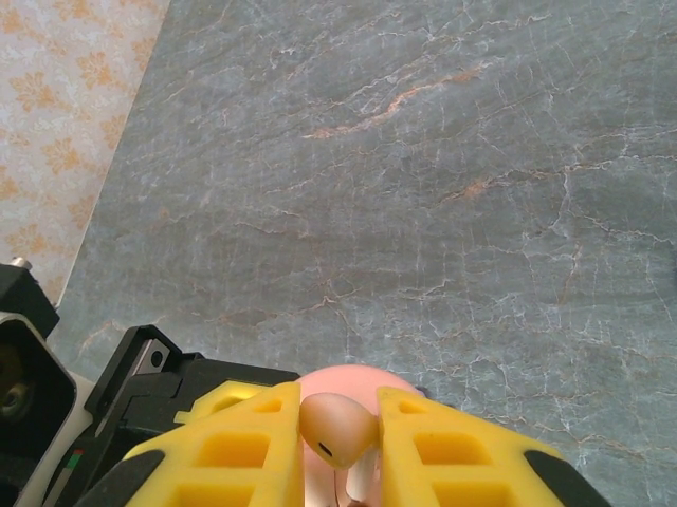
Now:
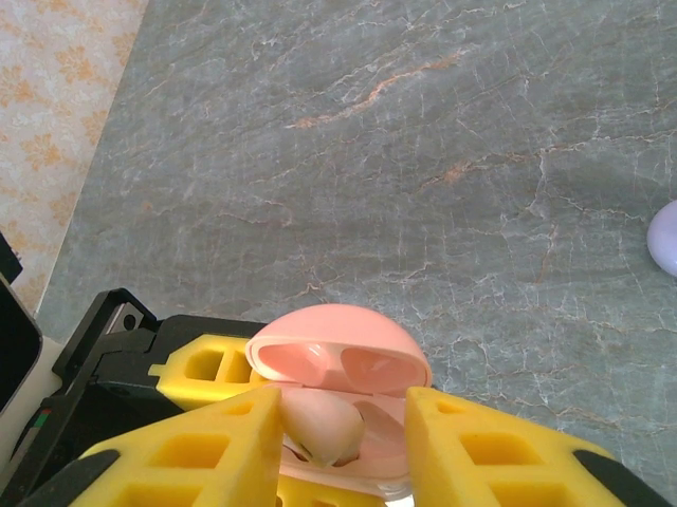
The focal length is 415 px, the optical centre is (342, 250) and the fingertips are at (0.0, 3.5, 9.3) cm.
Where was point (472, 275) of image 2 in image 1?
[492, 293]
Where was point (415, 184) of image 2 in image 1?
[434, 199]
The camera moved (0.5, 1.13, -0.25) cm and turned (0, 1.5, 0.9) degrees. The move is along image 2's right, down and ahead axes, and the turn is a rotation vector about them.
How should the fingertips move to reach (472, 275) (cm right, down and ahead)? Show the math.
In image 1: (492, 293)
Lens distortion: small, but the parallax is too slight for a reliable depth
Depth by eye ~ 29.3 cm
Right of the camera = (x - centre x) * depth / focal length = (472 - 342) * 29.3 / 415 = 9.2 cm
Down from the camera = (y - centre y) * depth / focal length = (275 - 250) * 29.3 / 415 = 1.8 cm
From the fingertips = (right, down, depth) - fingertips = (9.2, 1.8, 29.3) - (0.0, 3.5, 9.3) = (9.2, -1.7, 20.0) cm
Is that point where the fingertips would close? no
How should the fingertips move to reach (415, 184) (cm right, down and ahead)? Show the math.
In image 1: (434, 199)
Lens distortion: small
Corrected for the turn = (434, 199) rotated by (0, -1.5, -0.9) degrees = (422, 198)
Shift in y = 198 - 184 = 14 px
Pixels from centre = 198 - 250 = -52 px
Depth = (focal length * move down - pixels from centre * move ahead) / shift = (415 * 1.13 - (-52) * (-0.25)) / 14 = (468.95 - 13) / 14 = 455.95 / 14 = 32.6 cm
Right of the camera = (x - centre x) * depth / focal length = (415 - 342) * 32.6 / 415 = 5.7 cm
Down from the camera = (y - centre y) * depth / focal length = (184 - 250) * 32.6 / 415 = -5.2 cm
From the fingertips = (right, down, depth) - fingertips = (5.7, -5.2, 32.6) - (0.0, 3.5, 9.3) = (5.7, -8.7, 23.3) cm
Is that point where the fingertips would close? no
